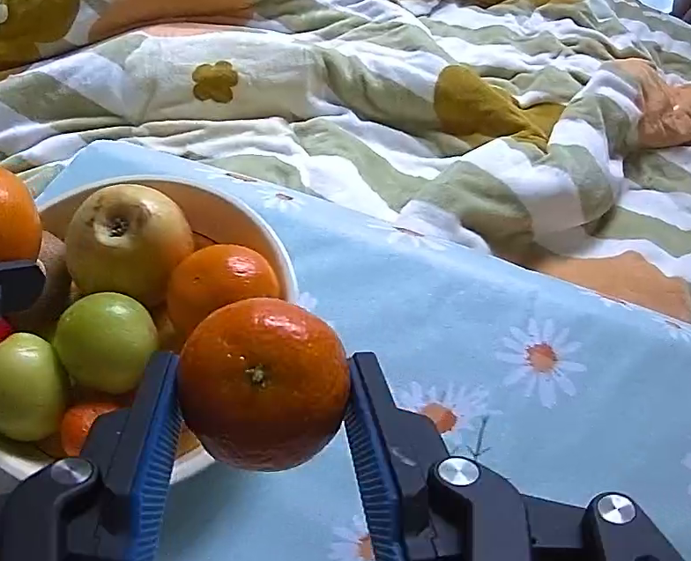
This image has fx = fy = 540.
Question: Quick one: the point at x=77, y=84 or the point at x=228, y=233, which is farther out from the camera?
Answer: point at x=77, y=84

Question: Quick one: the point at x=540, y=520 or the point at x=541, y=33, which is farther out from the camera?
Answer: point at x=541, y=33

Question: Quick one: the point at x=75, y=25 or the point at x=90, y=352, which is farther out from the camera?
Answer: point at x=75, y=25

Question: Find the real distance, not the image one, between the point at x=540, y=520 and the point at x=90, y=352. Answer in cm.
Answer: 21.3

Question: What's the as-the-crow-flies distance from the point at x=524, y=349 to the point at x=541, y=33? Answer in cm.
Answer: 73.6

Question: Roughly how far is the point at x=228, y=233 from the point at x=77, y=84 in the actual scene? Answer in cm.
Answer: 53.3

